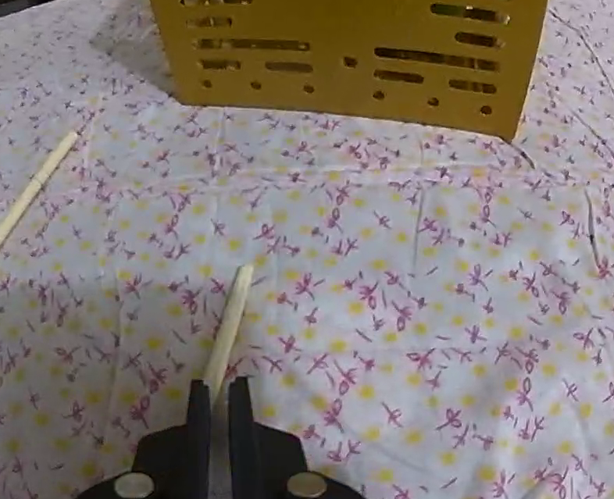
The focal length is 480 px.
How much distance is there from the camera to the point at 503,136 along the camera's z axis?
0.191m

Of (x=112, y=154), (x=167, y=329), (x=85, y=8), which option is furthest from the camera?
(x=85, y=8)

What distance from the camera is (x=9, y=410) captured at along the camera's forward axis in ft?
0.412

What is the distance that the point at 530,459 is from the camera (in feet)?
0.385

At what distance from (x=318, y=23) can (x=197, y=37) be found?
51 millimetres

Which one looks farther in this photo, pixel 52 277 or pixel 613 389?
pixel 52 277

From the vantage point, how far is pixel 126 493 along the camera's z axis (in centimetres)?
6.9

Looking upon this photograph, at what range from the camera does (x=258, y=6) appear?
0.165 metres

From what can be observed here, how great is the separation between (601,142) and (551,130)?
27 millimetres

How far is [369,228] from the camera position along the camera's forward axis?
0.164 metres

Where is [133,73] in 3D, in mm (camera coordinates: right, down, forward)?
(-86, -92, 225)

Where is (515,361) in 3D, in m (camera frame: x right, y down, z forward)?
(0.065, 0.033, 0.135)

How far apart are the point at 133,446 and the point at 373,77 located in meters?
0.158

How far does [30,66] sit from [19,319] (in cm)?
18.1

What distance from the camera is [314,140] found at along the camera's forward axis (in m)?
0.190

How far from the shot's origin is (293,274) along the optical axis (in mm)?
154

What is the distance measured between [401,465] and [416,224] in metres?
0.081

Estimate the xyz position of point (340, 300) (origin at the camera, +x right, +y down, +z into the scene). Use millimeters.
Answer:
(11, 16, 149)

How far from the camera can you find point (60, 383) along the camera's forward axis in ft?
0.432

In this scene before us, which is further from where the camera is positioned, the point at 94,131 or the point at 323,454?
the point at 94,131

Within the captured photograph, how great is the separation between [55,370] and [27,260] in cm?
5.0

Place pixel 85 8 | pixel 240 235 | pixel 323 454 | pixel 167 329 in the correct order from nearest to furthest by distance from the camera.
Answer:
pixel 323 454
pixel 167 329
pixel 240 235
pixel 85 8
